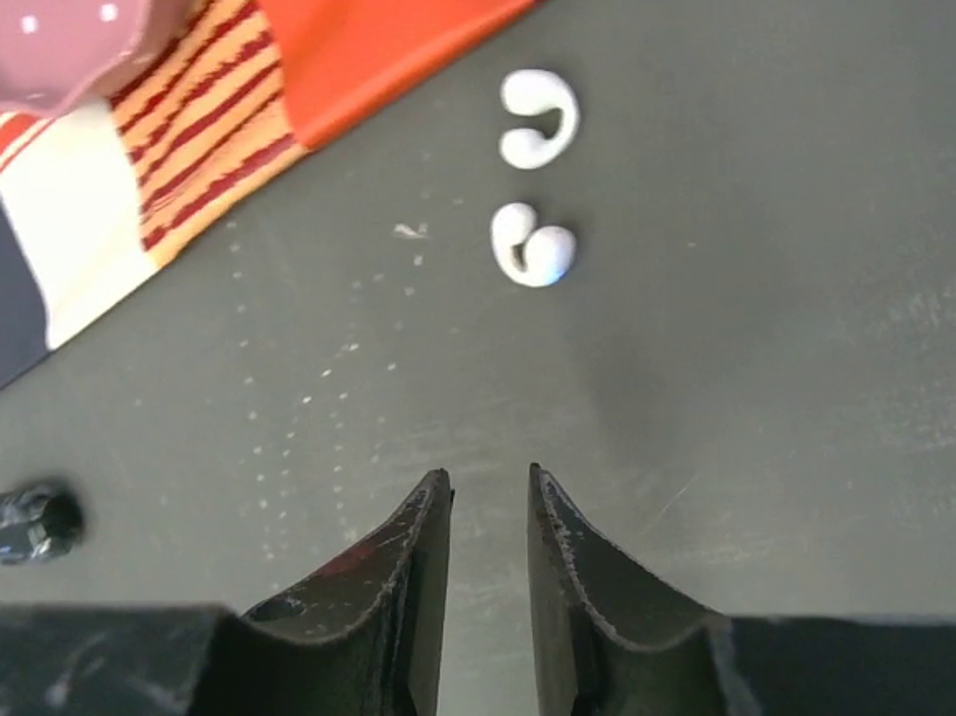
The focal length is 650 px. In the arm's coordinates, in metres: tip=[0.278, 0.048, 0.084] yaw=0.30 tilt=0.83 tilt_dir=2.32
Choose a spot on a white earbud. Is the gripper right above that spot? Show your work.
White earbud: pixel (533, 91)
Where the gripper would land: (584, 427)
Gap right in the picture ≈ -0.014 m
Gap up in the picture ≈ 0.102 m
Picture right, in the arm's axes = (cos(yaw), sin(yaw)) = (cos(0.30), sin(0.30)) = (0.955, 0.296)
Picture up, in the arm's axes = (-sin(yaw), cos(yaw)) = (-0.296, 0.955)
Move = gap right × picture right + gap up × picture up = -0.014 × (0.955, 0.296) + 0.102 × (-0.296, 0.955) = (-0.044, 0.093) m
Goal = tip + move = (0.278, 0.048) + (-0.044, 0.093) = (0.234, 0.141) m
Length of the move = √((-0.044)² + 0.093²) = 0.103 m
Lined up (within 0.02 m)? 0.103 ≥ 0.02, so no
